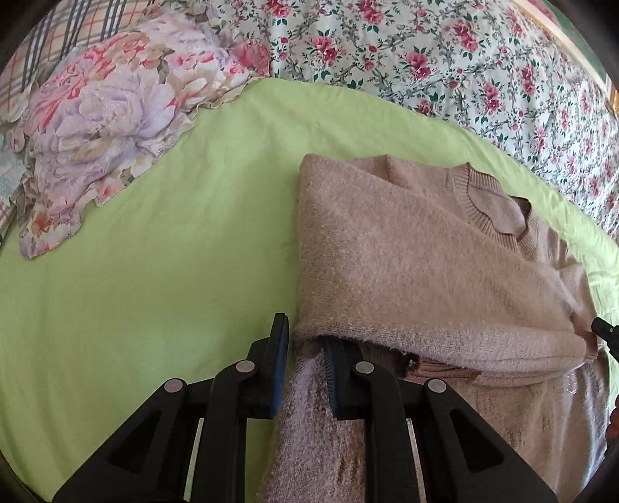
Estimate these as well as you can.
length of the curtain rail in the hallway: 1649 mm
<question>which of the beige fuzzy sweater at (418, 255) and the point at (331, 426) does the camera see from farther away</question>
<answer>The beige fuzzy sweater at (418, 255).</answer>
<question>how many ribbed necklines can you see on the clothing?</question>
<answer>there is one ribbed neckline.</answer>
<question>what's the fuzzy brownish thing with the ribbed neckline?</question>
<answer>a knit sweater</answer>
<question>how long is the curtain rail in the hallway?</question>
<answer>the curtain rail in the hallway is 1649 mm long.</answer>
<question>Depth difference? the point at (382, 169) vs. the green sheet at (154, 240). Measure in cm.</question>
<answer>Approximately 4.3 cm.</answer>
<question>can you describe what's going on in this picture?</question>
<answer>a black gripper is reaching toward a piece of clothing that's partly folded over on a bed-like surface. there are patterned fabrics with flowers along the top, and part of another black gripper shows at the right edge.</answer>
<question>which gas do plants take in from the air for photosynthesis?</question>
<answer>plants take in carbon dioxide for photosynthesis.</answer>
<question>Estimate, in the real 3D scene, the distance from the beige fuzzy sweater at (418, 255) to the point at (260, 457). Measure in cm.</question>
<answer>Approximately 14.5 cm.</answer>
